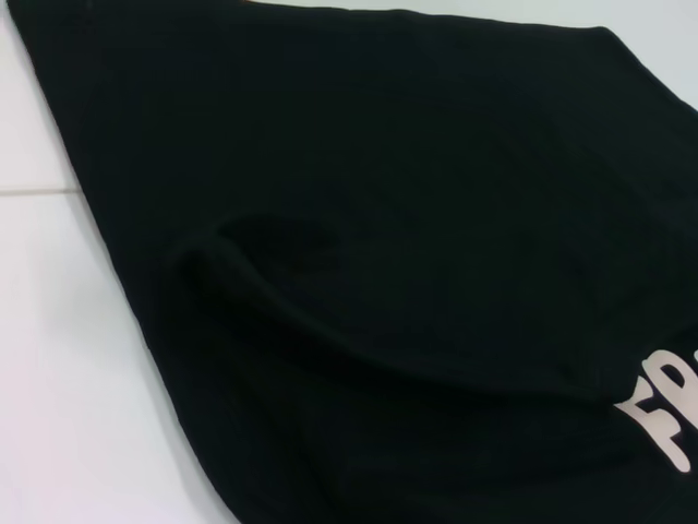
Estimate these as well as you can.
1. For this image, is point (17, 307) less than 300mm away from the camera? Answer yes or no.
yes
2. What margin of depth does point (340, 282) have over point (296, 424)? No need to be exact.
61mm
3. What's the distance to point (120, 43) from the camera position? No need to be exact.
359mm
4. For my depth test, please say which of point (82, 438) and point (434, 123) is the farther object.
point (434, 123)
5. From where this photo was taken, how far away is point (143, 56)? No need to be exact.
358mm
